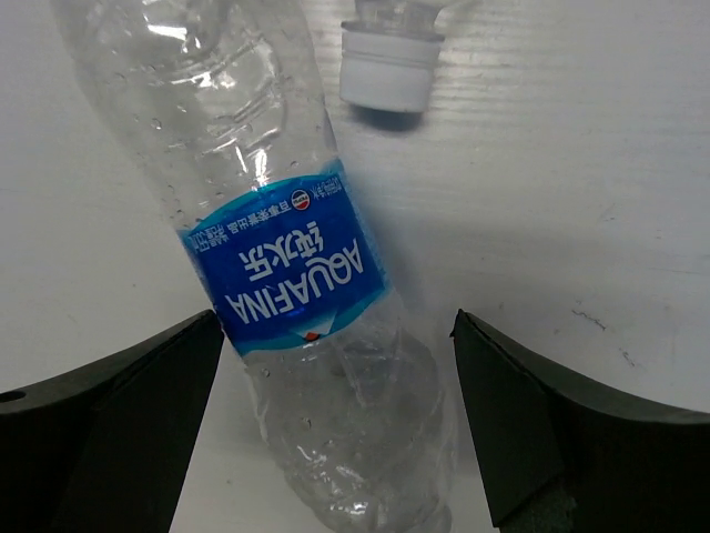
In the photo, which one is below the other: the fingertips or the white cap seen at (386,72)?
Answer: The fingertips appear below the white cap seen at (386,72) in the photo.
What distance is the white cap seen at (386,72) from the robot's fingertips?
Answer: It measures 80 mm.
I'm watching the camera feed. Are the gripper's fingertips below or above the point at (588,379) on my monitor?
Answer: The gripper's fingertips appear above the point at (588,379) in the image.
